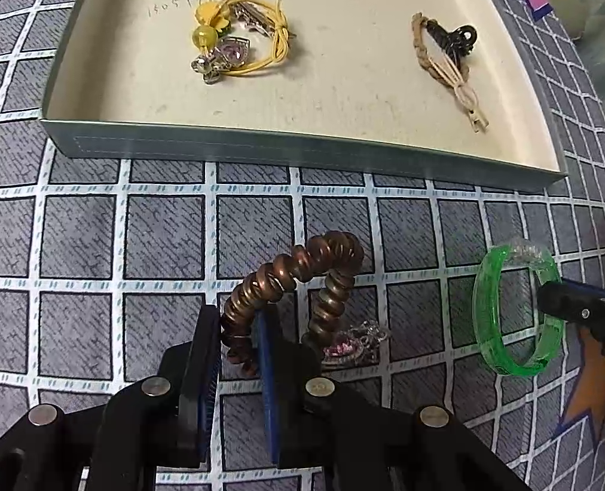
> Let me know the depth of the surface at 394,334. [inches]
Around 6.7 in
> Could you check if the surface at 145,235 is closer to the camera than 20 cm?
Yes
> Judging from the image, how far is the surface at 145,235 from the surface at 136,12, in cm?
Around 13.4 cm
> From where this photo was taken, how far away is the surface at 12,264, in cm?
Around 12.5 cm
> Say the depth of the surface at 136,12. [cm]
Around 16.5 cm
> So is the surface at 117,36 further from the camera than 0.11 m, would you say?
Yes
